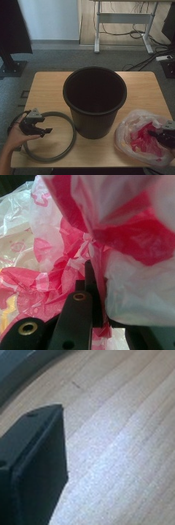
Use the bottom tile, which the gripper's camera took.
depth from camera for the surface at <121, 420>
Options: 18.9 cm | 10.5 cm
18.9 cm
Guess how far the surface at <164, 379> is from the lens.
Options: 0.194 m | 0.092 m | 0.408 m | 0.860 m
0.194 m
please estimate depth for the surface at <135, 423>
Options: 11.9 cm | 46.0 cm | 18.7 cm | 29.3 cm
18.7 cm
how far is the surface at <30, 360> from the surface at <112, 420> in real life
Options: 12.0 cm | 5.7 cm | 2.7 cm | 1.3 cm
5.7 cm
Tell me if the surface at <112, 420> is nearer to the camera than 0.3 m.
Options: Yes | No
Yes
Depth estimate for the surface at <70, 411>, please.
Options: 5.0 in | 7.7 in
7.7 in
